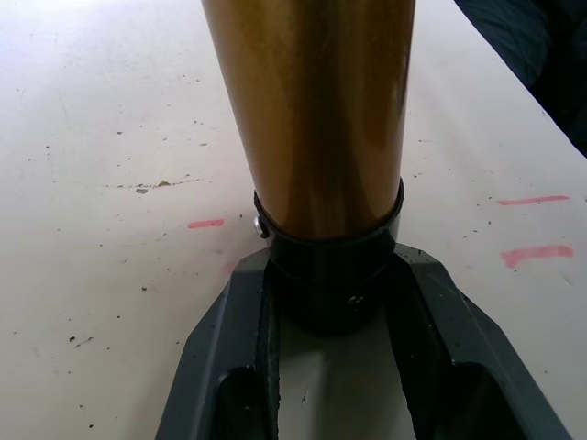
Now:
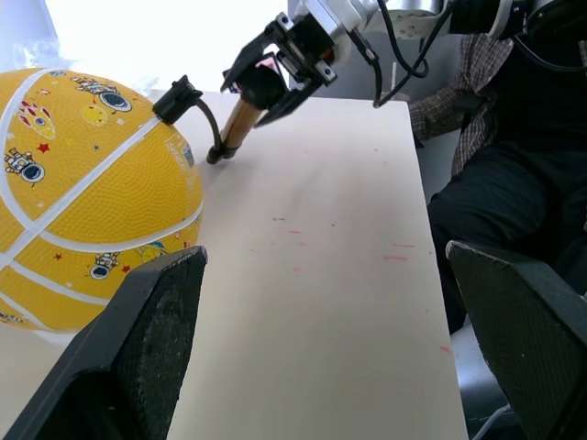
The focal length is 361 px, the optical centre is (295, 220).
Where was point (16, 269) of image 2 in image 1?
out of view
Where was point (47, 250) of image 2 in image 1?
out of view
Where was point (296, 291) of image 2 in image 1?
out of view
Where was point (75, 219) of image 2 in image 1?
out of view
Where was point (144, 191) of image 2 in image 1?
out of view
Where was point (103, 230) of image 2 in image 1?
out of view
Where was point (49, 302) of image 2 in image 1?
out of view
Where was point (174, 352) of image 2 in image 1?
on the gripper
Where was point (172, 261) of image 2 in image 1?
on the gripper
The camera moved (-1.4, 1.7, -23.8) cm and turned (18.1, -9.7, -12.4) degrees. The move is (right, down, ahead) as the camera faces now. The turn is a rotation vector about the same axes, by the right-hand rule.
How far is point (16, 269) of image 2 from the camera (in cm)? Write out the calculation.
Same point in image 1: out of view, so can't triangulate
Depth by eye: about 17.8 cm
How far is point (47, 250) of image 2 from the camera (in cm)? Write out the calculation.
Same point in image 1: out of view, so can't triangulate
Depth by eye: about 18.2 cm
